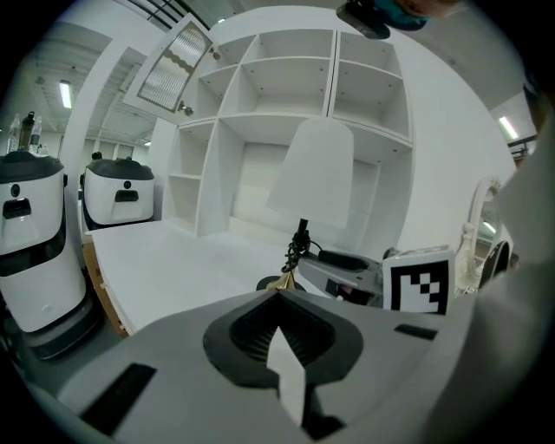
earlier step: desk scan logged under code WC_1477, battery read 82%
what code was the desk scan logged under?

it was logged under WC_1477.

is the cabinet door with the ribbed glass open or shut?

it's swung open.

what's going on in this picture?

a fisheye view from a gripper shows a lamp with a pale shade in front of a white desk and shelving unit, with a couple of white and black robots off to the left.

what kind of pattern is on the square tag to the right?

it's a blocky black and white marker pattern.

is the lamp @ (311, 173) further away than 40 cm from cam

no

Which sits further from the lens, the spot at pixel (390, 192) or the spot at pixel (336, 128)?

the spot at pixel (390, 192)

